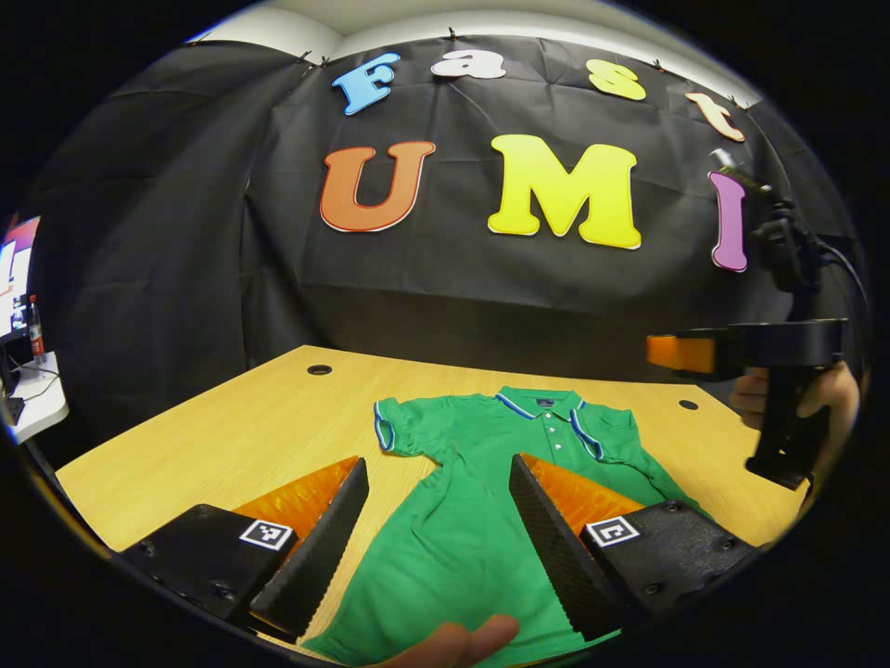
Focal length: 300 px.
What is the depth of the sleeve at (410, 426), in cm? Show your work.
Physical size ≈ 10.4 cm
Opposite edges: (375, 426), (449, 426)
Size in the image = 449 - 375 = 74 px
Depth = focal length * physical size / size in the image = 300 * 10.4 / 74 = 42.2 cm
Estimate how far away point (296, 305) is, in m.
0.700
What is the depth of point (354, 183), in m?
0.611
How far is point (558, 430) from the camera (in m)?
0.395
